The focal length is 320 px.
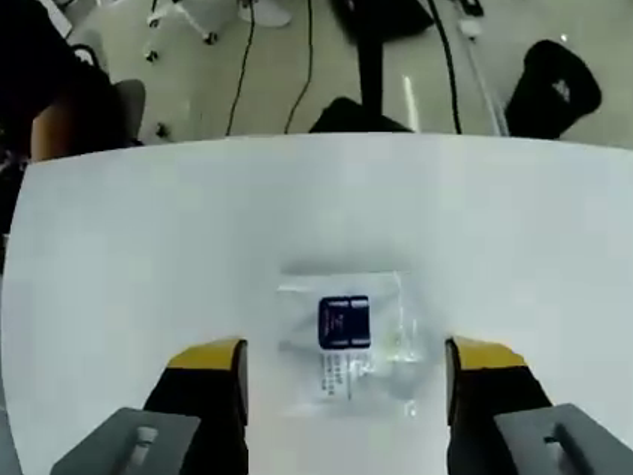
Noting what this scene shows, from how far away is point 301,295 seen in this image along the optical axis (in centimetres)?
13.3

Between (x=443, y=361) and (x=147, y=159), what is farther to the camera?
(x=147, y=159)

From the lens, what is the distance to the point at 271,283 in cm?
13.7

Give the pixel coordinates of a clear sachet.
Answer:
(347, 337)

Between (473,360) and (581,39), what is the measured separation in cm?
182.0

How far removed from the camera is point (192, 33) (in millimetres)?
1253

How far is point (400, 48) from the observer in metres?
1.019

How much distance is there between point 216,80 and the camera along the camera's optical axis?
3.753 feet

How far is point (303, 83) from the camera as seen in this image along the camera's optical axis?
1.061 metres

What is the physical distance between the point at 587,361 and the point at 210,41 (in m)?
1.580

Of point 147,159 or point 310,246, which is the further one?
point 147,159

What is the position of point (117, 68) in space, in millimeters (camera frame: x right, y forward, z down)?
(-1130, 1304, -878)

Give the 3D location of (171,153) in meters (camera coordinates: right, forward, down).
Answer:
(-0.084, 0.162, -0.045)

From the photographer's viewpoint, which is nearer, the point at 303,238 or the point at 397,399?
the point at 397,399

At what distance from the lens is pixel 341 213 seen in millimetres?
139

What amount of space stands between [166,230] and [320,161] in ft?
0.284

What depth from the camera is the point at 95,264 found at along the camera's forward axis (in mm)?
155
